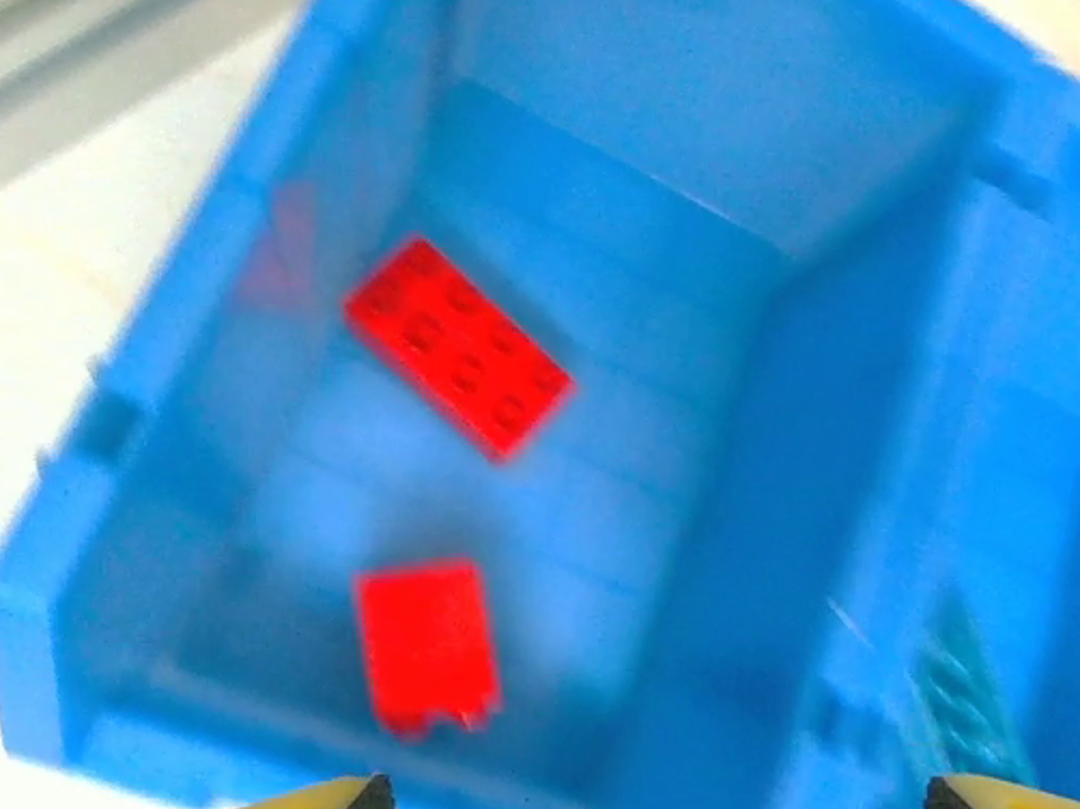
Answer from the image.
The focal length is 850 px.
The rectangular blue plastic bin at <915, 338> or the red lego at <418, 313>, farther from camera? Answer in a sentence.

Comparing the rectangular blue plastic bin at <915, 338> with the red lego at <418, 313>, the object at greater depth is the red lego.

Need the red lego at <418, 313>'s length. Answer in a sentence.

The physical length of the red lego at <418, 313> comes to roughly 62 millimetres.

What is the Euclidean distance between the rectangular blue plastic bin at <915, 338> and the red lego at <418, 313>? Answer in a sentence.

The distance separating the rectangular blue plastic bin at <915, 338> and the red lego at <418, 313> is roughly 136 millimetres.

